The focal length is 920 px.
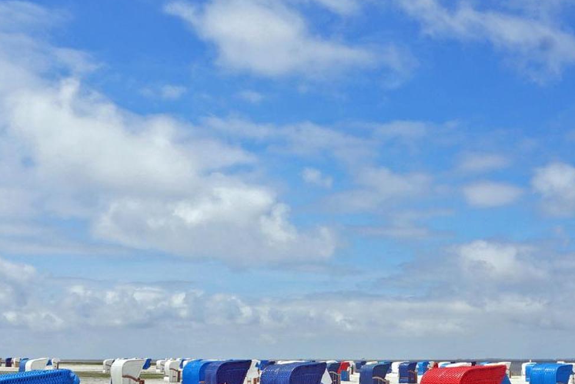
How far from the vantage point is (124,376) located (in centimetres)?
3960

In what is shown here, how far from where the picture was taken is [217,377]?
27.1m

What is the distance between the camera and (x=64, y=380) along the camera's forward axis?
38.5ft

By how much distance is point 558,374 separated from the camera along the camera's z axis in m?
34.0

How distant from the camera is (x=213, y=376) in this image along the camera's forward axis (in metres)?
27.4

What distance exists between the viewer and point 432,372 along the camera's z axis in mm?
16370

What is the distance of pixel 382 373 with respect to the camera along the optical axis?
43506mm

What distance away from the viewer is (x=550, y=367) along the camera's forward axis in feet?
113
